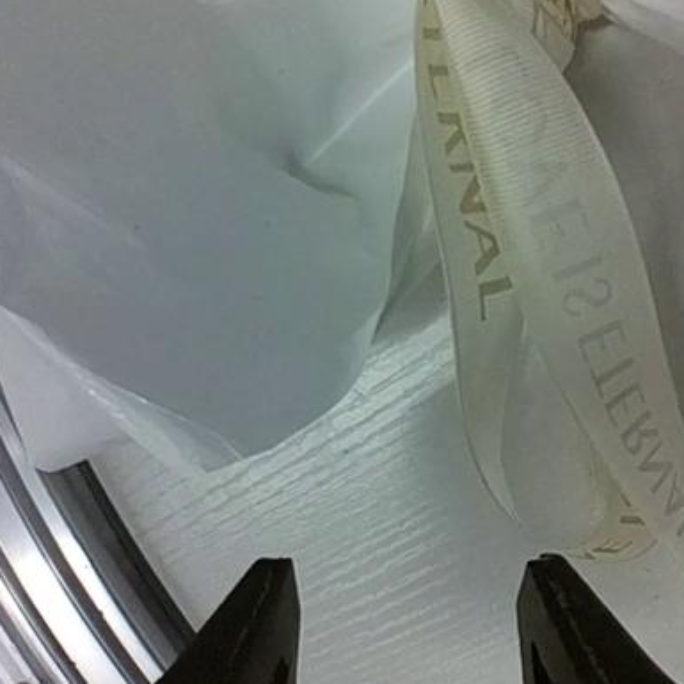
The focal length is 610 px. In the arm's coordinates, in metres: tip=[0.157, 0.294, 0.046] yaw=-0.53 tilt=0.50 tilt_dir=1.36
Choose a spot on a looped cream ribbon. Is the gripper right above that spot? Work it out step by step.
Looped cream ribbon: pixel (544, 263)
Going straight down, the gripper lands at: (451, 484)
Gap right in the image ≈ 0.020 m
Gap up in the image ≈ 0.053 m
Image right, in the arm's axes = (cos(yaw), sin(yaw)) = (cos(-0.53), sin(-0.53)) = (0.863, -0.506)
Image up, in the arm's axes = (-sin(yaw), cos(yaw)) = (0.506, 0.863)
Move = gap right · image right + gap up · image up = 0.020 · (0.863, -0.506) + 0.053 · (0.506, 0.863) = (0.044, 0.036) m
Goal = tip + move = (0.157, 0.294) + (0.044, 0.036) = (0.201, 0.330) m
Distance to move = √(0.044² + 0.036²) = 0.057 m
Lined up (within 0.02 m)? 0.057 ≥ 0.02, so no
